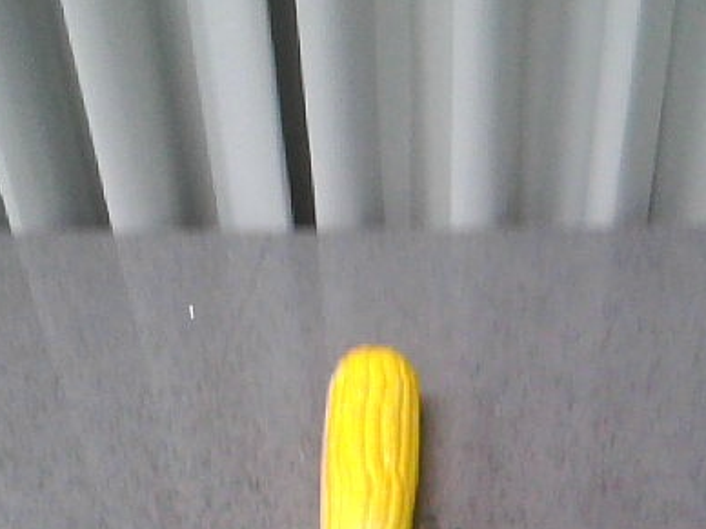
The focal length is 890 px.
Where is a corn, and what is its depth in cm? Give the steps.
Pixel: (372, 402)
Edge pixels: (322, 478), (414, 481)
Apparent size = √((414 - 322)² + (481 - 478)²) = 92 px
True size ≈ 4.5 cm
Distance = focal length · true size / apparent size = 890 · 4.5 / 92 = 43.5 cm
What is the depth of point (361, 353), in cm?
50.6
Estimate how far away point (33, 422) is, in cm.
53.3
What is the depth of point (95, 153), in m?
0.76
